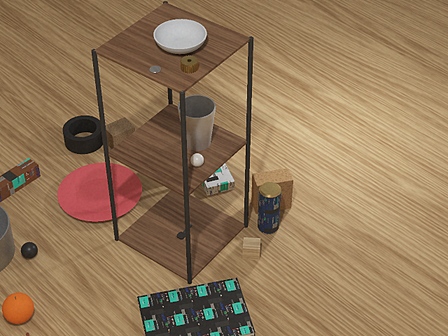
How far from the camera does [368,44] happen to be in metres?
2.71

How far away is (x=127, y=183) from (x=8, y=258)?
37.2 centimetres

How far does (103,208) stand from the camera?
2.17 metres

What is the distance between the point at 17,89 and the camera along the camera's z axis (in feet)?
8.33

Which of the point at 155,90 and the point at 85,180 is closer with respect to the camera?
the point at 85,180

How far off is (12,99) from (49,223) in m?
0.53

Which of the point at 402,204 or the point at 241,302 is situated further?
the point at 402,204

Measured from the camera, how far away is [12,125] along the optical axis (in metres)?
2.42

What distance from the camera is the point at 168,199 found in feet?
7.20

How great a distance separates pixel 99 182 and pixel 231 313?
550 millimetres

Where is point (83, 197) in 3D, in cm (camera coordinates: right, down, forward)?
(-35.9, 7.6, 220.1)

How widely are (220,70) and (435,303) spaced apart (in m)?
1.02

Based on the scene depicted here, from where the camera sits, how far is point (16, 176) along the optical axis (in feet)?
7.22

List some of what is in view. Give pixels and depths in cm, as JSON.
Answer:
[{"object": "bowl", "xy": [180, 36], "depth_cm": 175.2}, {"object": "box", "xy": [219, 181], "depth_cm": 221.1}]

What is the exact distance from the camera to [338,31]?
2767 millimetres

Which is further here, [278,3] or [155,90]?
[278,3]

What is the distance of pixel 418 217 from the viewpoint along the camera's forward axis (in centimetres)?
215.7

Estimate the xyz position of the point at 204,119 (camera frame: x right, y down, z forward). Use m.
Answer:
(-0.041, -0.104, 1.844)
